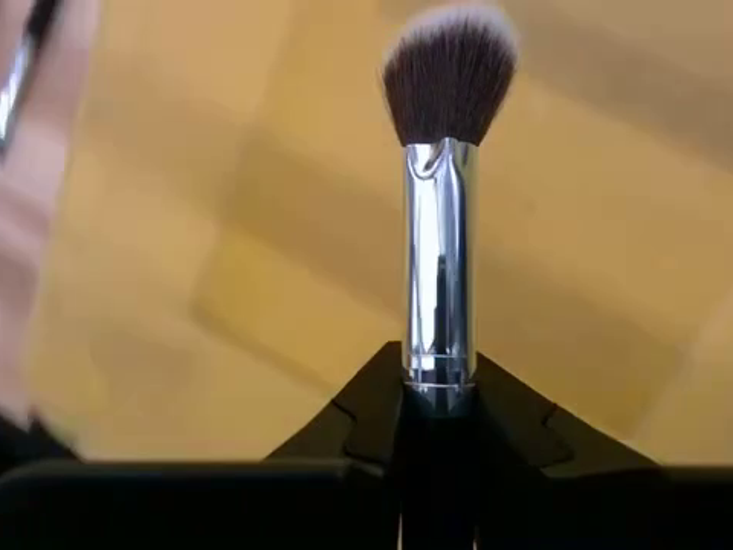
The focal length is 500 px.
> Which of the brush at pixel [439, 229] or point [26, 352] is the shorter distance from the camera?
It looks like the brush at pixel [439, 229] is nearer.
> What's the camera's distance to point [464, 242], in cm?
Looks like 8 cm.
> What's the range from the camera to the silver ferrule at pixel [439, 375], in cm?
It's roughly 8 cm from the lens.
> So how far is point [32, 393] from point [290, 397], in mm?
Looks like 140 mm.
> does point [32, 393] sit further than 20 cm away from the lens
Yes.
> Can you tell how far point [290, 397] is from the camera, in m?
The camera is 0.20 m from point [290, 397].
